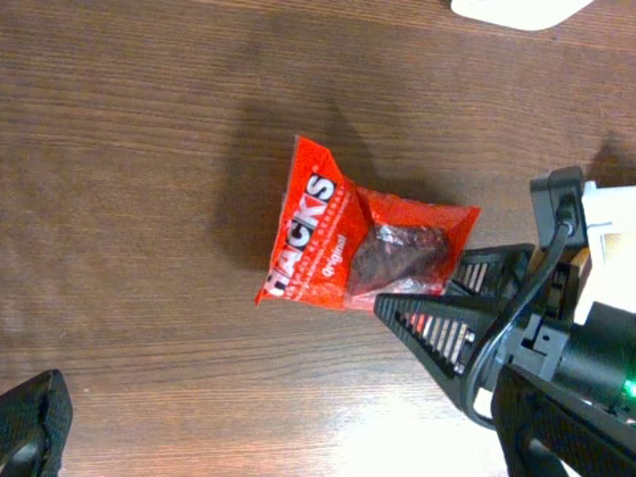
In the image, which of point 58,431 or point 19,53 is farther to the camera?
point 19,53

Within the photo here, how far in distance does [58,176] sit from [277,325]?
0.190 meters

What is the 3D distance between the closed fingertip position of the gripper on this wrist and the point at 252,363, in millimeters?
249

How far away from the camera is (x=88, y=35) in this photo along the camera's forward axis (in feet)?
0.907

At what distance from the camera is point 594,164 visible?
39.0 centimetres

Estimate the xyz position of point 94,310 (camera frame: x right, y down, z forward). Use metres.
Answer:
(-0.161, 0.052, 0.298)

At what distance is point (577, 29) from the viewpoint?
0.369 m

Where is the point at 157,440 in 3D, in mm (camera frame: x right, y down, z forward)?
(-124, 155, 320)

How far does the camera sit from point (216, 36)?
29.8 centimetres

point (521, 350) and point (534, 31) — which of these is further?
point (534, 31)

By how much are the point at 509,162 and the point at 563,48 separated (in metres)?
0.104

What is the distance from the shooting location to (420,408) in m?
0.375

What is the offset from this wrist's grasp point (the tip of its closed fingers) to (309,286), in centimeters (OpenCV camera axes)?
(0.2, -0.1, 20.3)

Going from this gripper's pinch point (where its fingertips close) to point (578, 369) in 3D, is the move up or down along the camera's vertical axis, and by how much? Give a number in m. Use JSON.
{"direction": "down", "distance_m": 0.038}

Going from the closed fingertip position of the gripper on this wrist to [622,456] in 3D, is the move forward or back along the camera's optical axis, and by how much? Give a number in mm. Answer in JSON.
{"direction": "back", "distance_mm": 31}

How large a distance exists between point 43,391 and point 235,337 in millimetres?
247

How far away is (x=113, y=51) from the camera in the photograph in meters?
0.281

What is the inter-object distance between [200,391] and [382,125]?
24.8cm

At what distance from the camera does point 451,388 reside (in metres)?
0.247

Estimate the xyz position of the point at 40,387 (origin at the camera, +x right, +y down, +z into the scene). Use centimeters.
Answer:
(-5.6, 3.0, 8.2)

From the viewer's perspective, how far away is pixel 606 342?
0.242 m

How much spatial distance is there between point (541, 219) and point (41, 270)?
319mm

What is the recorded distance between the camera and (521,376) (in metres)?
0.089

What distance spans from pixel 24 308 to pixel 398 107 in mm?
311

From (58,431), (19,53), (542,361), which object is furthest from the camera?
(19,53)

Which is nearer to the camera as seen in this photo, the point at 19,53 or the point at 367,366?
the point at 19,53

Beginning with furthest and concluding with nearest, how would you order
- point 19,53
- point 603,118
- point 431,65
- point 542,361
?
point 603,118
point 431,65
point 19,53
point 542,361
